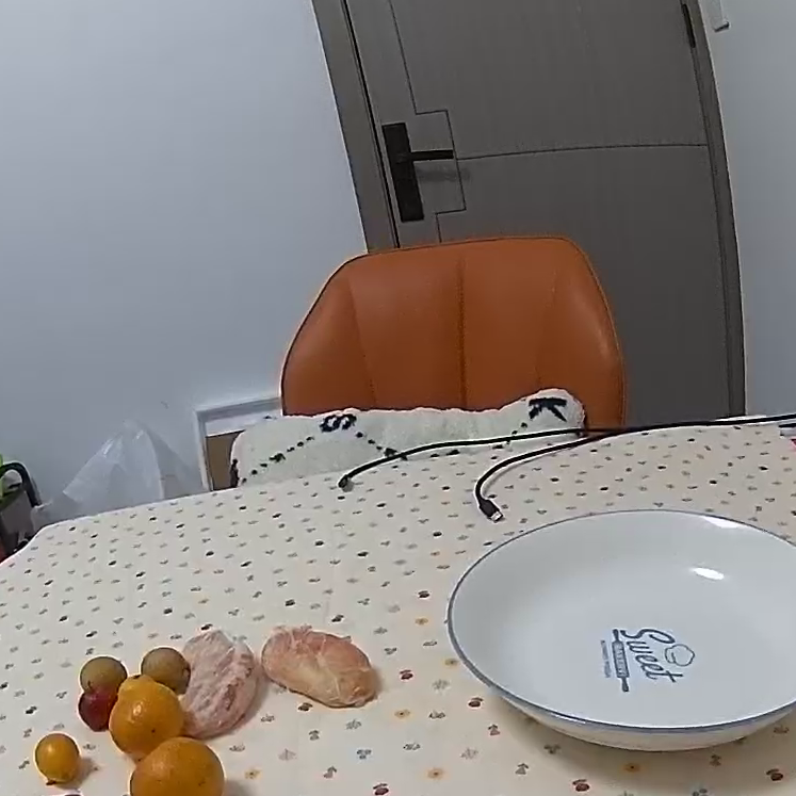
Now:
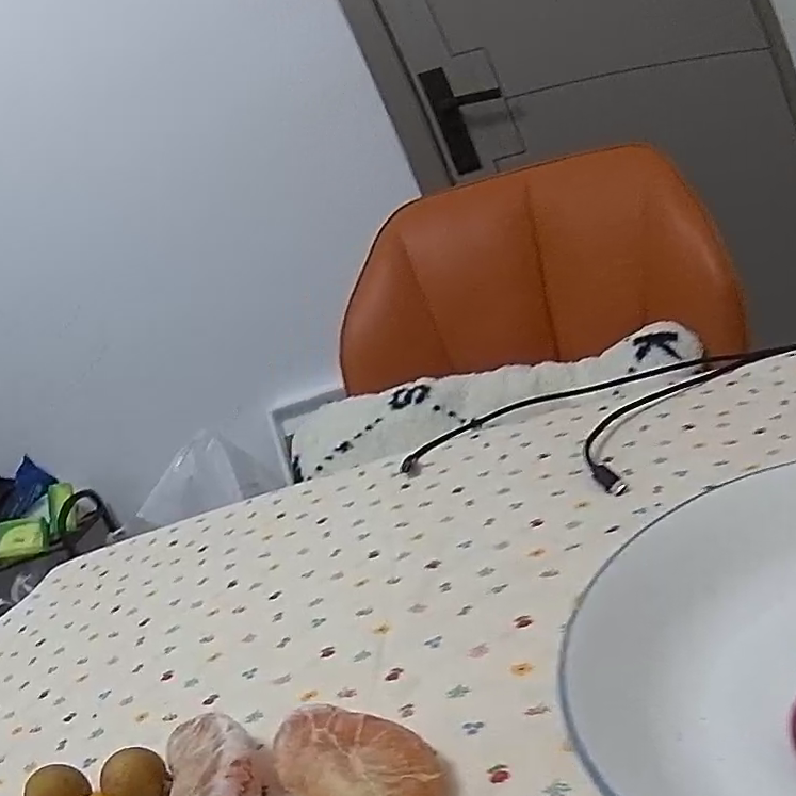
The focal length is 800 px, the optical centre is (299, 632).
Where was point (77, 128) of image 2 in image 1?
[61, 125]
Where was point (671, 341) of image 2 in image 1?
[560, 406]
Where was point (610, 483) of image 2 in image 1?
[491, 512]
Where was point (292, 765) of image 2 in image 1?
[277, 662]
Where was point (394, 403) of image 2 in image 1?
[324, 426]
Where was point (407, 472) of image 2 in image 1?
[342, 487]
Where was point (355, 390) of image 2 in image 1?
[291, 410]
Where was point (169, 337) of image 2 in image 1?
[114, 332]
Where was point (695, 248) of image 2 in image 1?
[592, 333]
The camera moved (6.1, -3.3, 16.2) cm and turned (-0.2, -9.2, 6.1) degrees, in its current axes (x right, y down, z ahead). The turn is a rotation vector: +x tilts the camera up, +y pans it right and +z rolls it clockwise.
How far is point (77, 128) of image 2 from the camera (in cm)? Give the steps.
Same point in image 1: (61, 125)
Lens distortion: too large to triangulate
Depth ≈ 148.3 cm
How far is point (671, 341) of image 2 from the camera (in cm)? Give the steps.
Same point in image 1: (560, 406)
Lens distortion: too large to triangulate
Depth ≈ 65.5 cm
